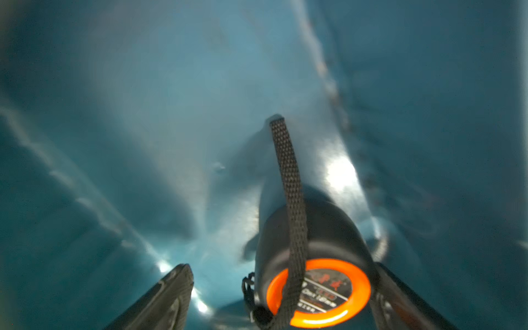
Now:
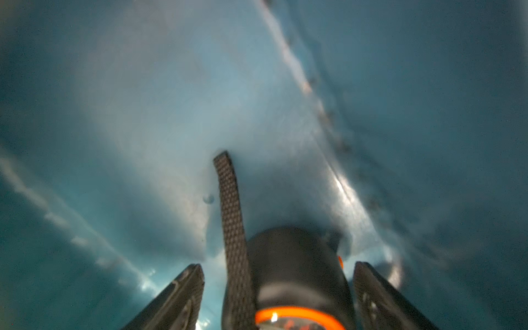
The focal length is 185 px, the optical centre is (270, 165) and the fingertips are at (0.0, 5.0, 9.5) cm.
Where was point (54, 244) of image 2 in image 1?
[61, 201]
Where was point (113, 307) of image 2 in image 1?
[118, 265]
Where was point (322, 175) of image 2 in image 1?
[326, 152]
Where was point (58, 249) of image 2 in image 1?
[65, 206]
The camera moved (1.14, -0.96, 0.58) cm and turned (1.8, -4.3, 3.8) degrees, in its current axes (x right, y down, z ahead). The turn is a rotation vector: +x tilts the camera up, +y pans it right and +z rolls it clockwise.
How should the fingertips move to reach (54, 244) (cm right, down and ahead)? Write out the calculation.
In image 1: (61, 201)
Lens distortion: small
Corrected for the turn = (61, 201) rotated by (-1.8, 4.3, -3.8) degrees = (92, 217)
Disparity in x = 92 - 54 = 38 px
Pixels from centre = 92 - 270 = -178 px
Depth = (focal length × move right - pixels from centre × move ahead) / disparity = (185 × 1.14 - (-178) × 0.58) / 38 = (210.9 - (-103.24)) / 38 = 314.14 / 38 = 8.3 cm
Right of the camera ≈ -9.6 cm
Down from the camera ≈ 3.3 cm
Offset = (right, down, depth) - fingertips = (-9.6, 3.3, 8.3) - (0.0, 5.0, 9.5) = (-9.6, -1.7, -1.2) cm
If I closed now, would that point be between the fingertips? no
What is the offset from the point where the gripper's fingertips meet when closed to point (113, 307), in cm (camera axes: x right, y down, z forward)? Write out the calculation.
In image 1: (118, 265)
Lens distortion: small
Corrected for the turn = (118, 265) rotated by (-1.8, 4.3, -3.8) degrees = (144, 276)
Disparity in x = 144 - 113 = 31 px
Pixels from centre = 144 - 270 = -126 px
Depth = (focal length × move right - pixels from centre × move ahead) / disparity = (185 × 1.14 - (-126) × 0.58) / 31 = (210.9 - (-73.08)) / 31 = 283.98 / 31 = 9.2 cm
Right of the camera ≈ -7.8 cm
Down from the camera ≈ 6.6 cm
Offset = (right, down, depth) - fingertips = (-7.8, 6.6, 9.2) - (0.0, 5.0, 9.5) = (-7.8, 1.6, -0.3) cm
If I closed now, would that point be between the fingertips? no
